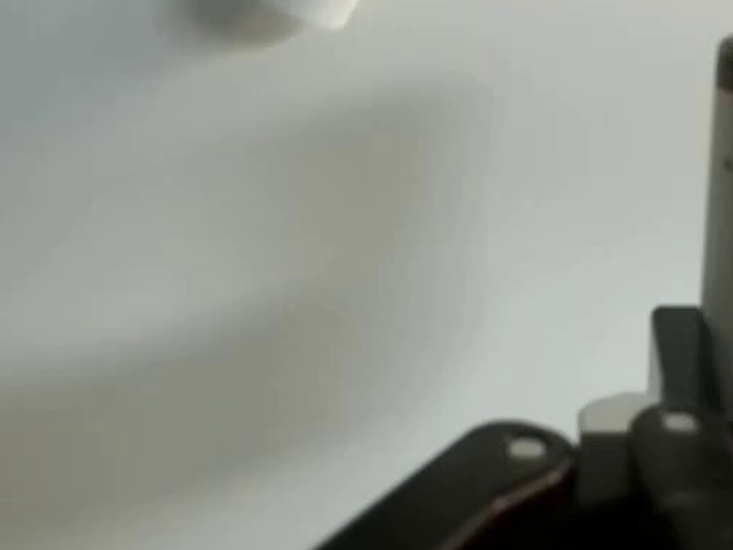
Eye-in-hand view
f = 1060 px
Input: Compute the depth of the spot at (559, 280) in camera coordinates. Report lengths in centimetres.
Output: Approximately 25.8 cm
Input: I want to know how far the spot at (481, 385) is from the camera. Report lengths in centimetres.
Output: Approximately 27.3 cm
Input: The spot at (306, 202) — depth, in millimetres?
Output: Approximately 236 mm
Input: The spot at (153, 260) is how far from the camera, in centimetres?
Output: Approximately 23.9 cm
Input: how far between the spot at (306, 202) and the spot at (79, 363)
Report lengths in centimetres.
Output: Approximately 6.2 cm
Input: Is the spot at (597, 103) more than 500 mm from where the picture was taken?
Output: No
